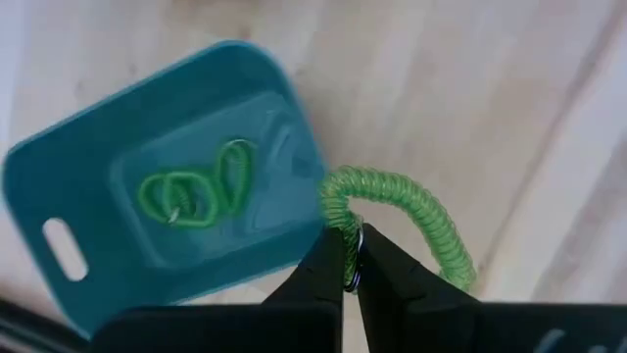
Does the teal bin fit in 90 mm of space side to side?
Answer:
No.
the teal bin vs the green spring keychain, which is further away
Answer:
teal bin
